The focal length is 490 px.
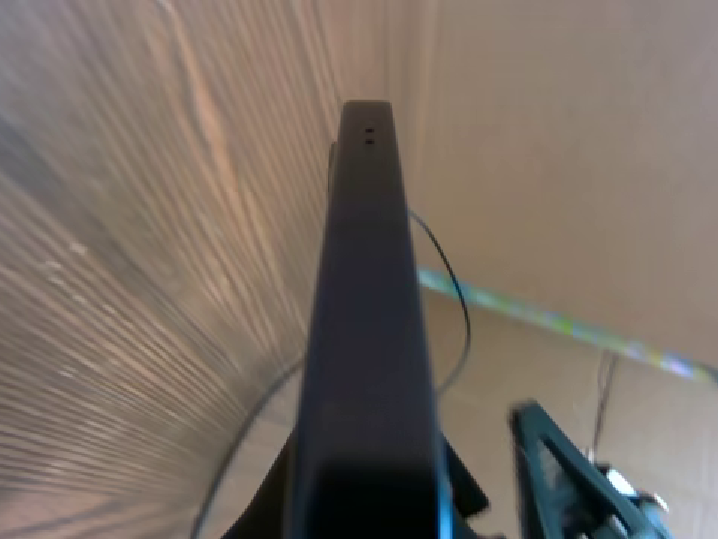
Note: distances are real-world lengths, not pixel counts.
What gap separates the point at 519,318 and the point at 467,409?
24.0 centimetres

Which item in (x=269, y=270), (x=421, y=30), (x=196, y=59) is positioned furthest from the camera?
(x=421, y=30)

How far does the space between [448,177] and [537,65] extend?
250 mm

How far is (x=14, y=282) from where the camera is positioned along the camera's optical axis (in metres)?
0.140

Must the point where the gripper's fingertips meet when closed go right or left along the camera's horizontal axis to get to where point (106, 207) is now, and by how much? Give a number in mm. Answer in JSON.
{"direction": "left", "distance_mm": 83}

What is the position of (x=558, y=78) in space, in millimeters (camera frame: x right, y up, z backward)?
(229, 220, -568)

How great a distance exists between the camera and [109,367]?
19.5cm

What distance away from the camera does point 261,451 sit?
7.7 centimetres

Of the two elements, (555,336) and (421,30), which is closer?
(421,30)

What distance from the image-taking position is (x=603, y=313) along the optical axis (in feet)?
3.157

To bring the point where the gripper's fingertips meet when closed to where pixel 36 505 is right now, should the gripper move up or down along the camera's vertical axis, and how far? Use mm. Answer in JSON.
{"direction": "down", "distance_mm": 57}

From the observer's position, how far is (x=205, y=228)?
23.1 centimetres

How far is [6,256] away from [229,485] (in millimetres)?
114

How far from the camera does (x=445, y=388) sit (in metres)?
1.030

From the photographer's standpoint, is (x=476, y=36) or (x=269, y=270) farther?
(x=476, y=36)

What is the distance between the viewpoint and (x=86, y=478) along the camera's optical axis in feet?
0.665

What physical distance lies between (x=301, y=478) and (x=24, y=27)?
0.442 ft

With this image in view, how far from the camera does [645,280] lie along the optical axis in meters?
0.825

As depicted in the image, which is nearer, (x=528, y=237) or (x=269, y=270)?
(x=269, y=270)

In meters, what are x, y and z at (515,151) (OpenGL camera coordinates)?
(0.217, 0.164, -0.689)

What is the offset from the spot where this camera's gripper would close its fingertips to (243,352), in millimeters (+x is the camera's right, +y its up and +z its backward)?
(-72, -21, -225)

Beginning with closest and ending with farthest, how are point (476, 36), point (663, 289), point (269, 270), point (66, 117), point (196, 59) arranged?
point (66, 117) < point (196, 59) < point (269, 270) < point (476, 36) < point (663, 289)

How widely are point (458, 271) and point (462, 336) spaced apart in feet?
0.482

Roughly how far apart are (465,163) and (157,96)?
626 millimetres

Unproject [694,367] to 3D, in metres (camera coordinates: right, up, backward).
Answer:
(0.689, -0.201, -1.025)

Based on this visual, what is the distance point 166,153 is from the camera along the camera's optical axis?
0.187 meters

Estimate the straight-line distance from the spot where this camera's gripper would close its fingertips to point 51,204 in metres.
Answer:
0.115
